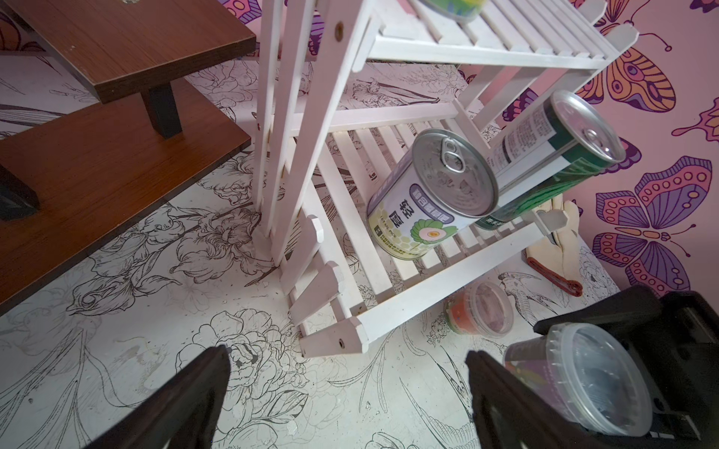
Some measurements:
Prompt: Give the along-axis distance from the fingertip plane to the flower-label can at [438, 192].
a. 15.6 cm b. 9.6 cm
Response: b

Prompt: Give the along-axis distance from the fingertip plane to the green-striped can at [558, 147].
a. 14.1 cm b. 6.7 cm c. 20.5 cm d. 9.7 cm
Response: a

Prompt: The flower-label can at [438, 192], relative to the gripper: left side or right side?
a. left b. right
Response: b

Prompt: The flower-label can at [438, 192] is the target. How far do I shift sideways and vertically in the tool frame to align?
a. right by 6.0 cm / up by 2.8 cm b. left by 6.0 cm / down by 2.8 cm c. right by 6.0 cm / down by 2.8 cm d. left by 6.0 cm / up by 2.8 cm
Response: a

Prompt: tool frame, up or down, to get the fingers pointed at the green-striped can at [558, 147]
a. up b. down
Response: a

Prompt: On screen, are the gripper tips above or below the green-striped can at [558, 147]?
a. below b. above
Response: a

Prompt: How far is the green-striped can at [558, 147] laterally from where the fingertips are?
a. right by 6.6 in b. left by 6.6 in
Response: a

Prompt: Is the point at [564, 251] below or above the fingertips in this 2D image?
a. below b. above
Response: b

